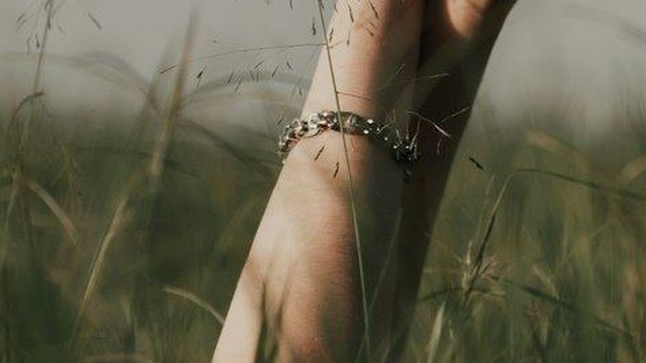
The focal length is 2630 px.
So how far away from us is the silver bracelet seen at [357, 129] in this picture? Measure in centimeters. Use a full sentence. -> In this image, the depth of the silver bracelet seen at [357, 129] is roughly 122.6 cm.
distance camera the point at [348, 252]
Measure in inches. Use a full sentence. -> The point at [348, 252] has a depth from the camera of 46.6 in.
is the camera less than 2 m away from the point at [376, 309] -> Yes.
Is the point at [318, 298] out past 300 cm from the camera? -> No.
